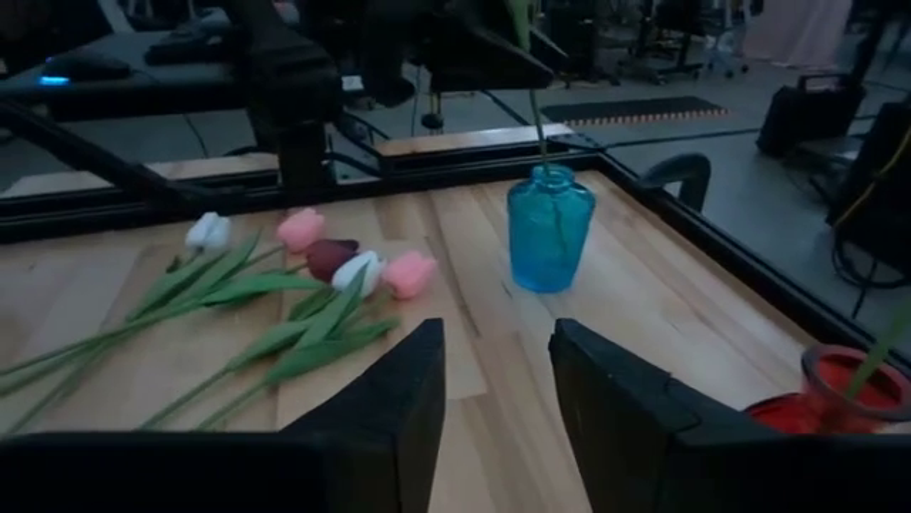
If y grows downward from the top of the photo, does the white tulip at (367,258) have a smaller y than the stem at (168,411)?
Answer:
Yes
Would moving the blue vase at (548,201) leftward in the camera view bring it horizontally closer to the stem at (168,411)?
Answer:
Yes
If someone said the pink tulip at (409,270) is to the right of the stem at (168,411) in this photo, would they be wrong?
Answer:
No
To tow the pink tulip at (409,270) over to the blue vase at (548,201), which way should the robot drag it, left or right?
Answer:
Right
